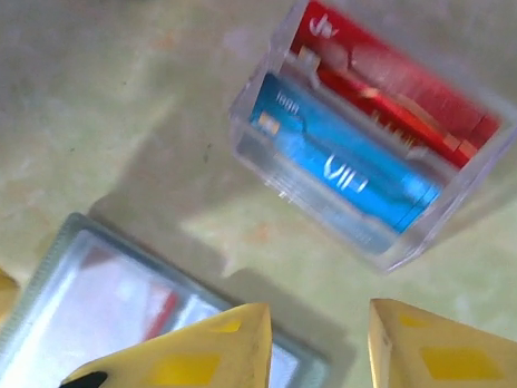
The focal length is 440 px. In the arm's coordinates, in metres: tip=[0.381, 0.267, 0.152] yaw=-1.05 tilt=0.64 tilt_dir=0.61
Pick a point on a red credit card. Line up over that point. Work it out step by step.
Red credit card: pixel (409, 100)
Spot straight below the gripper: (336, 274)
Offset right in the picture ≈ 0.033 m
Offset up in the picture ≈ 0.072 m
Picture right, in the arm's axes = (cos(yaw), sin(yaw)) = (cos(-1.05), sin(-1.05)) = (0.498, -0.867)
Picture up, in the arm's axes = (-sin(yaw), cos(yaw)) = (0.867, 0.498)
Move = offset right × picture right + offset up × picture up = 0.033 × (0.498, -0.867) + 0.072 × (0.867, 0.498) = (0.079, 0.007) m
Target = tip + move = (0.381, 0.267) + (0.079, 0.007) = (0.460, 0.274) m
Distance to move = √(0.079² + 0.007²) = 0.079 m
Lined up before moving (within 0.02 m)? 0.079 ≥ 0.02, so no
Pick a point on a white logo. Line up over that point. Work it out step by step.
White logo: pixel (322, 28)
Spot straight below the gripper: (336, 274)
Offset right in the picture ≈ -0.002 m
Offset up in the picture ≈ 0.104 m
Picture right, in the arm's axes = (cos(yaw), sin(yaw)) = (cos(-1.05), sin(-1.05)) = (0.498, -0.867)
Picture up, in the arm's axes = (-sin(yaw), cos(yaw)) = (0.867, 0.498)
Move = offset right × picture right + offset up × picture up = -0.002 × (0.498, -0.867) + 0.104 × (0.867, 0.498) = (0.089, 0.054) m
Target = tip + move = (0.381, 0.267) + (0.089, 0.054) = (0.470, 0.321) m
Distance to move = √(0.089² + 0.054²) = 0.104 m
Lined up before moving (within 0.02 m)? 0.104 ≥ 0.02, so no
